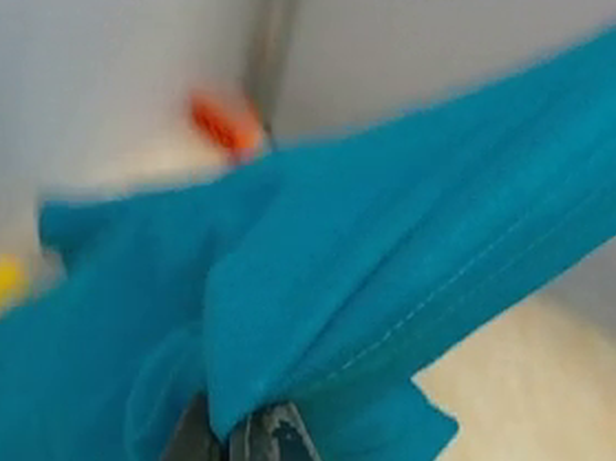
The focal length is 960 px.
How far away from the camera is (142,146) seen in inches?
32.40

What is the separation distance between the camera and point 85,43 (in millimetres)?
681

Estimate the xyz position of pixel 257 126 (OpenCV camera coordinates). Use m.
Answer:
(-0.048, -0.093, 0.873)

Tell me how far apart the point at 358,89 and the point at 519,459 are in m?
0.377

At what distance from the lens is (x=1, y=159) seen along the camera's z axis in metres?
0.666

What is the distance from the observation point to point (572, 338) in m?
0.757

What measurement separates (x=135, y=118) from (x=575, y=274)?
1.279 feet

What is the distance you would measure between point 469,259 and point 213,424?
48 millimetres

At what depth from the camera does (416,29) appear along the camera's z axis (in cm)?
81.9

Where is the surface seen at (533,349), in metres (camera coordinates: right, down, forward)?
(0.171, 0.092, 0.739)

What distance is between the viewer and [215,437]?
0.392 ft

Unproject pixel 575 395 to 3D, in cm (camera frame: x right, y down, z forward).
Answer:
(19.6, 12.3, 71.1)

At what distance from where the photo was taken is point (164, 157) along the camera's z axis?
82.0cm

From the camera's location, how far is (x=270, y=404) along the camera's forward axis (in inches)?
5.26

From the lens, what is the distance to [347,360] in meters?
0.139
